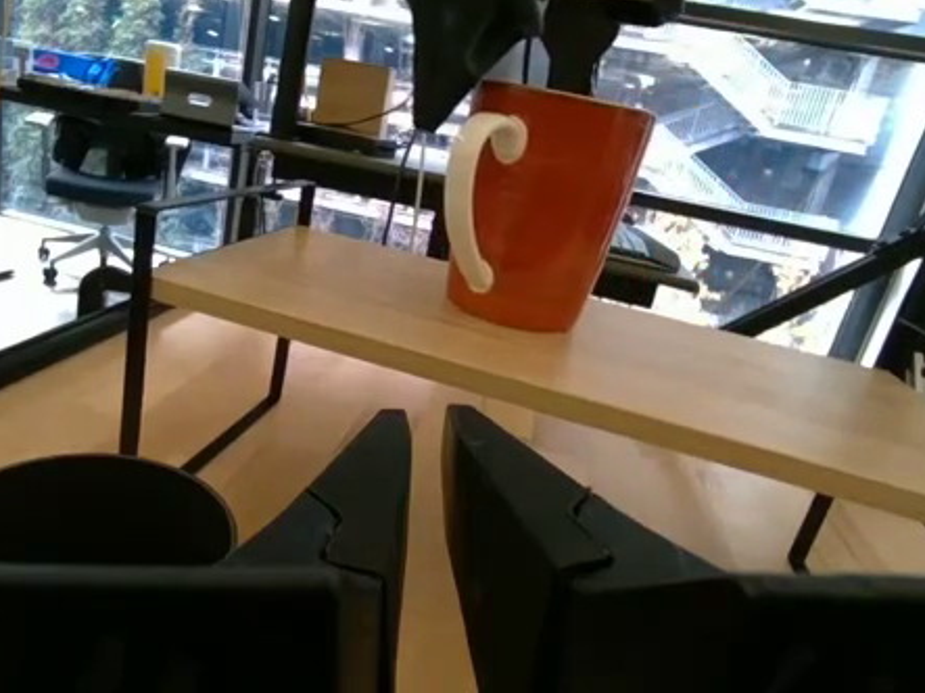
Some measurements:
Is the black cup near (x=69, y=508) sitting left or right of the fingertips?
left
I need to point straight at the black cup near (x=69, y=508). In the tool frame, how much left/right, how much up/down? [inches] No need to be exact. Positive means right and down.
-4, 3
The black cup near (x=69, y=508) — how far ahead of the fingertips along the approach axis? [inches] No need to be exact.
3
